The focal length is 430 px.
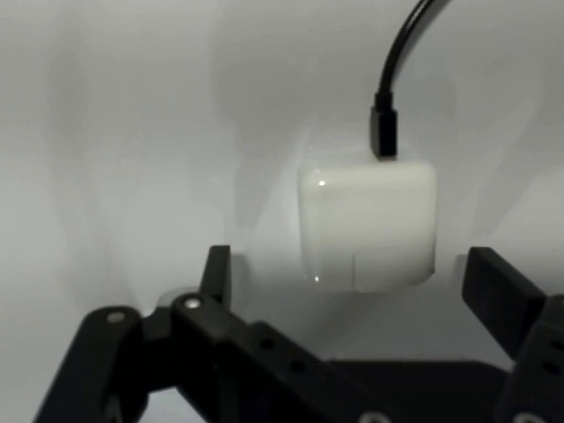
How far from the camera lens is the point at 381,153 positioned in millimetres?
147

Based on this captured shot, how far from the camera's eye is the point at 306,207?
0.148 m

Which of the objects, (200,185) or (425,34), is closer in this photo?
(425,34)

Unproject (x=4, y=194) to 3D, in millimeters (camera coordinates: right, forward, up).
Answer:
(-113, 173, 7)

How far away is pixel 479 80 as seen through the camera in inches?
6.15

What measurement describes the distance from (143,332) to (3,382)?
15.5 cm

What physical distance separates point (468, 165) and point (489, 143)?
1.1cm

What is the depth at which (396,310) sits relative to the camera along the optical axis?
0.193 m

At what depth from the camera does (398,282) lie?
15.4 centimetres

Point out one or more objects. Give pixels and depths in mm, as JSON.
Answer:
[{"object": "rounded white plastic charger block", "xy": [369, 225], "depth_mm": 147}]

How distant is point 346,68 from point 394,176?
4.4 cm

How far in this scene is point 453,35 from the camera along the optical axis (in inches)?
5.93

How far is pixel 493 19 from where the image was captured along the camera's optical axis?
0.488 feet

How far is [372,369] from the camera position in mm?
93

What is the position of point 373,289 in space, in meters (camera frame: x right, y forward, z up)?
(0.033, 0.155, -0.028)

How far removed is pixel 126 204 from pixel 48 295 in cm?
6.0

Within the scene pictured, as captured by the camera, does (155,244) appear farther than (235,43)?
Yes

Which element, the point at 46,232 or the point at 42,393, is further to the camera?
the point at 42,393
